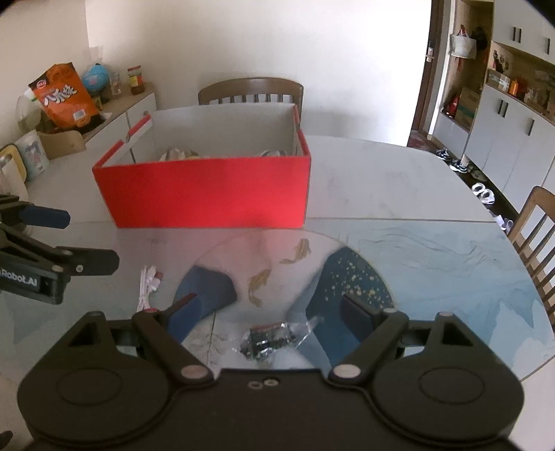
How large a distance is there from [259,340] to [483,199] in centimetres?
235.8

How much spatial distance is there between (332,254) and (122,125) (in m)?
0.883

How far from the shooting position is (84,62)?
2.513 ft

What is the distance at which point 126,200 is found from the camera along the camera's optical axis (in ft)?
0.996

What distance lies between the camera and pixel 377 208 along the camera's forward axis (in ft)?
1.242

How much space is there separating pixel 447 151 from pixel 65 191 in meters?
2.950

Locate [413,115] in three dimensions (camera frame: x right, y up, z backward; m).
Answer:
(0.733, 0.630, -1.077)

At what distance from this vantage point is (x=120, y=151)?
325 millimetres

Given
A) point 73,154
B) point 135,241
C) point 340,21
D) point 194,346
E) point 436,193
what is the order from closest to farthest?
point 194,346, point 135,241, point 436,193, point 73,154, point 340,21

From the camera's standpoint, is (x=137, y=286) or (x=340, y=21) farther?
(x=340, y=21)

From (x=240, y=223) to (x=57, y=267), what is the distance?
24.8 cm

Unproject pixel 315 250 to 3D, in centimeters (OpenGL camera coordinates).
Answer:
(5.4, -1.6, -31.6)

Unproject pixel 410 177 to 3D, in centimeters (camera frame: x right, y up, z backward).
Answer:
(27.6, 12.0, -45.1)

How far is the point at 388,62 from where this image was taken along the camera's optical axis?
89.6 centimetres

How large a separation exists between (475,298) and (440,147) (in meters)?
2.800

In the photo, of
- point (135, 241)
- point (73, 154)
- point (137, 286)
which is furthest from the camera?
point (73, 154)

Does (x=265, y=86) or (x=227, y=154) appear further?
(x=265, y=86)

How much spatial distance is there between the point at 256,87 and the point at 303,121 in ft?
0.961

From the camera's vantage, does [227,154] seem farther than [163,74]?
No

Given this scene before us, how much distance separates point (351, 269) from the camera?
0.296 meters

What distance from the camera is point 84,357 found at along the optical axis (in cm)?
5.2

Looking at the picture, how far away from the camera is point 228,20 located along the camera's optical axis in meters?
0.789

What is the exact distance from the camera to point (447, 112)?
6.800ft
